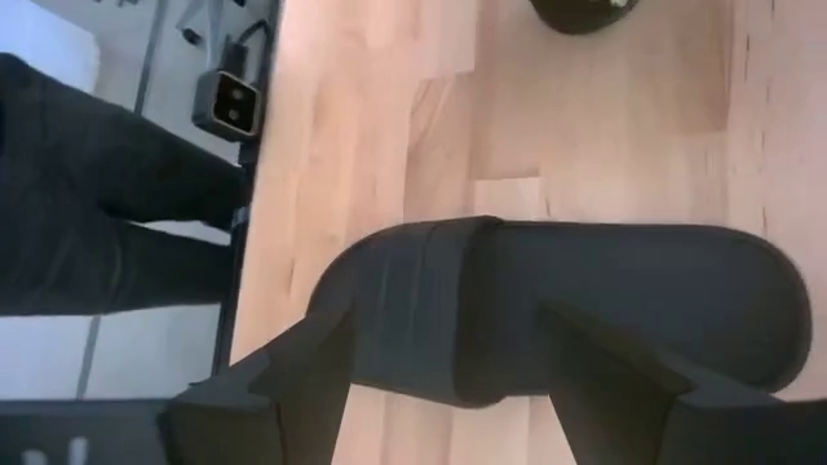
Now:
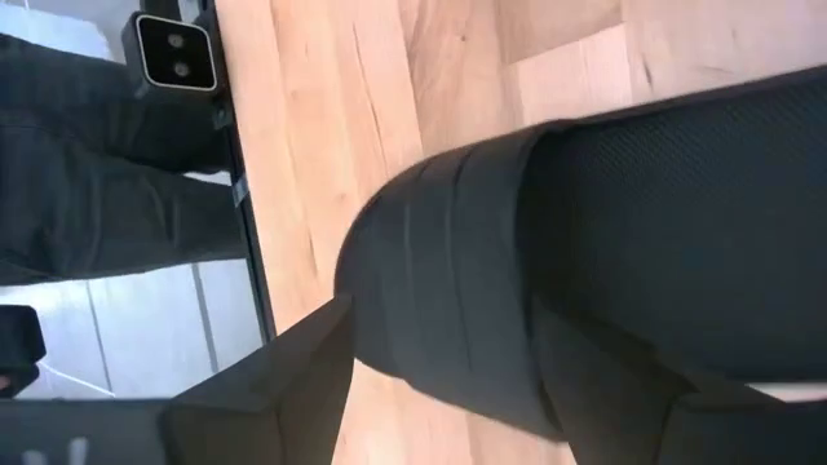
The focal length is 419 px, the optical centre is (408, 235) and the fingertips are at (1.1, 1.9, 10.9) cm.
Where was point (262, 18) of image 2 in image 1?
[306, 104]
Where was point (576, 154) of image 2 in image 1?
[501, 240]
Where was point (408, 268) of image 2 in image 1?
[380, 289]
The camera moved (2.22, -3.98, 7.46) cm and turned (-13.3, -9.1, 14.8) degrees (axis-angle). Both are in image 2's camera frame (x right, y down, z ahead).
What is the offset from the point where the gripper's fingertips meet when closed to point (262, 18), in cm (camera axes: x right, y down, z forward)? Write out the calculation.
Same point in image 1: (306, 104)
Lens distortion: small
Without the rotation = (306, 104) rotated by (13.3, 9.1, -14.8) degrees = (323, 20)
Parallax in x = 323 - 262 = 61 px
Pixels from centre = 323 - 408 = -85 px
Depth = (focal length * move right - pixels from centre * move ahead) / parallax = (419 * 2.22 - (-85) * 7.46) / 61 = (930.18 - (-634.1)) / 61 = 1564.28 / 61 = 25.6 cm
Right of the camera ≈ -9.0 cm
Down from the camera ≈ -13.4 cm
Offset = (right, down, depth) - fingertips = (-9.0, -13.4, 25.6) - (1.1, 1.9, 10.9) = (-10.1, -15.3, 14.7) cm
Between the fingers? no
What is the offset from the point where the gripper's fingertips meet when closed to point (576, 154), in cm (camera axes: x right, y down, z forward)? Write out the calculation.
Same point in image 1: (501, 240)
Lens distortion: small
Without the rotation = (501, 240) rotated by (13.3, 9.1, -14.8) degrees = (563, 104)
Parallax in y = 104 - 154 = -50 px
Pixels from centre = 104 - 235 = -131 px
Depth = (focal length * move down - pixels from centre * move ahead) / parallax = (419 * (-3.98) - (-131) * 7.46) / (-50) = (-1667.62 - (-977.26)) / (-50) = -690.36 / (-50) = 13.8 cm
Right of the camera = (x - centre x) * depth / focal length = (576 - 408) * 13.8 / 419 = 5.5 cm
Down from the camera = (y - centre y) * depth / focal length = (154 - 235) * 13.8 / 419 = -2.7 cm
Offset = (right, down, depth) - fingertips = (5.5, -2.7, 13.8) - (1.1, 1.9, 10.9) = (4.4, -4.6, 2.9) cm
Between the fingers? no
